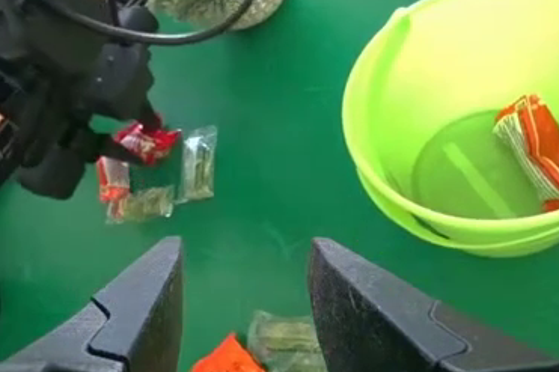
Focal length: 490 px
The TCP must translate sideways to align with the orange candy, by 0.198 m right.
